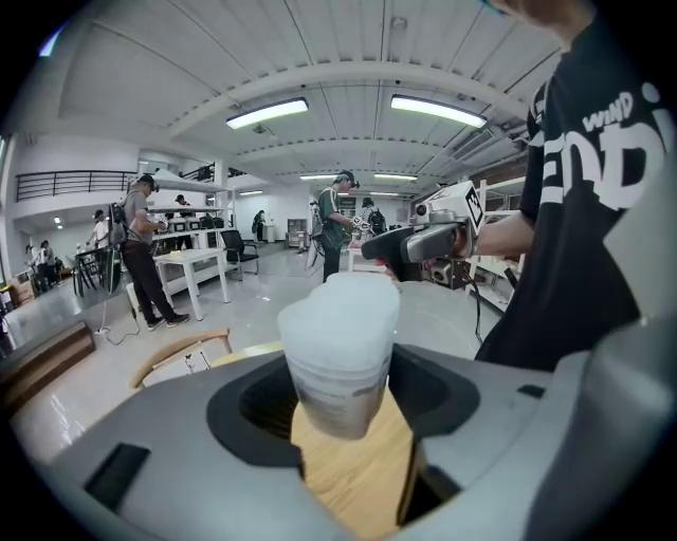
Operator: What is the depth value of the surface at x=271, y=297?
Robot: 227.2 centimetres
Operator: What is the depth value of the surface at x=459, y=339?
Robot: 142.2 centimetres
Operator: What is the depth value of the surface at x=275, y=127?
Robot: 224.7 centimetres
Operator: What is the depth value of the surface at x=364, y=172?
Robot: 486.9 centimetres
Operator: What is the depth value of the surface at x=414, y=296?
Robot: 246.8 centimetres
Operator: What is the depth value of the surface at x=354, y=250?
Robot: 183.4 centimetres
